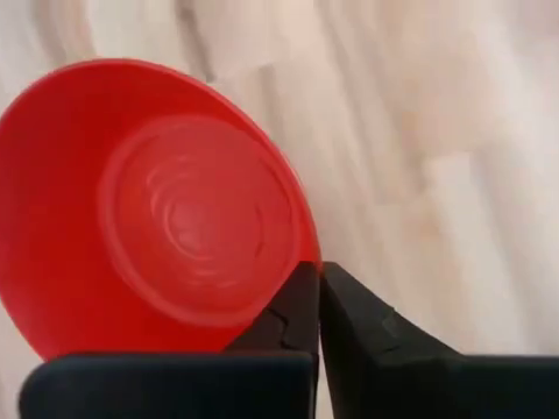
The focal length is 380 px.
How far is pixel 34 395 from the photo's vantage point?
0.035 m

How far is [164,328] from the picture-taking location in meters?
0.148

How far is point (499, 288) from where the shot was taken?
174mm

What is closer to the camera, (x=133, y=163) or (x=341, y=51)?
(x=133, y=163)

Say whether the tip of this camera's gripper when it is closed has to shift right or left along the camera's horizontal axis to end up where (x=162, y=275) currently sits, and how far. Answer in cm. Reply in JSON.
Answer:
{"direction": "left", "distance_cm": 6.0}

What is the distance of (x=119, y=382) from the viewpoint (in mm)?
34

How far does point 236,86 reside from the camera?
0.187 m

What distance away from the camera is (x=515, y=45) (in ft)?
0.585

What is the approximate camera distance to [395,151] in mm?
180

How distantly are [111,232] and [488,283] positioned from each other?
0.554ft

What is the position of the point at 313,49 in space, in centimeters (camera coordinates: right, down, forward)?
(1.7, -7.9, 18.5)

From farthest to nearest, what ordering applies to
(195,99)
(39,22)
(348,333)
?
(39,22) > (195,99) > (348,333)

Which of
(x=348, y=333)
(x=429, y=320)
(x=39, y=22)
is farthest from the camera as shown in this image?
(x=39, y=22)

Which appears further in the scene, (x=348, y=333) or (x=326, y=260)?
(x=326, y=260)

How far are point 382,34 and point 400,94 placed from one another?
31 millimetres

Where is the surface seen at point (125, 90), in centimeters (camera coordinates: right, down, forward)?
(-5.2, -4.0, 12.9)

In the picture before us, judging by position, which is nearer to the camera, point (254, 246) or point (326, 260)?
point (254, 246)

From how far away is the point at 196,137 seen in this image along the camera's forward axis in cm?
14.4

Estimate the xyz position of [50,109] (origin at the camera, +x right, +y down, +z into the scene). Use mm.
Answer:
(-76, -33, 127)

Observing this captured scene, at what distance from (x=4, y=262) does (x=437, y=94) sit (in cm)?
19.4

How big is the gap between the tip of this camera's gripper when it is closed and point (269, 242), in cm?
4.1

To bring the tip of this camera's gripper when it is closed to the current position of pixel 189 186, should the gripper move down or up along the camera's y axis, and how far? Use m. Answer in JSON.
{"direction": "up", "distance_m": 0.028}

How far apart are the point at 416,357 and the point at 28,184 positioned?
0.139m

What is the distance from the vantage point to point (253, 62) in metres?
0.187

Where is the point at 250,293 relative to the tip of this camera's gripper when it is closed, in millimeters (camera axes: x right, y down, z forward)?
(-24, 14, 39)

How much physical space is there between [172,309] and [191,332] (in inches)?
0.48
